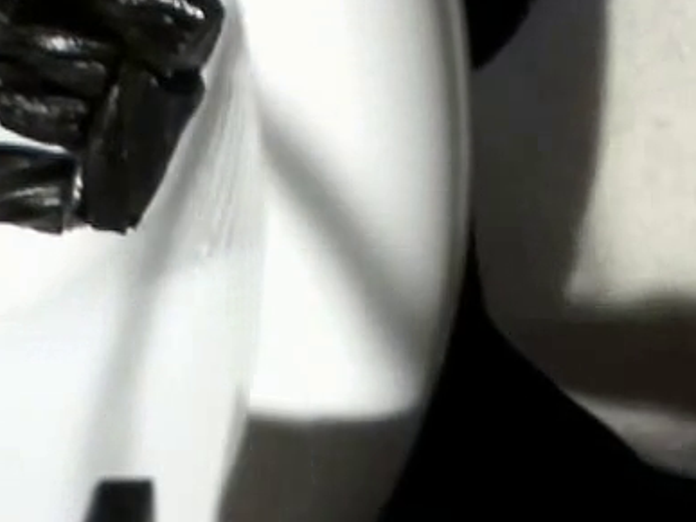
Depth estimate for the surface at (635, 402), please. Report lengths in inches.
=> about 11.1 in
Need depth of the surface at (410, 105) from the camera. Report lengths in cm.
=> about 14.8 cm
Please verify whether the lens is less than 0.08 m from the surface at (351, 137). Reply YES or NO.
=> NO
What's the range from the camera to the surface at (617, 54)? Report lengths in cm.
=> about 23.1 cm
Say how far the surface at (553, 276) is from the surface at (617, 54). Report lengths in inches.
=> about 1.9 in
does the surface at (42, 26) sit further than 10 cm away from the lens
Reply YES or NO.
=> YES
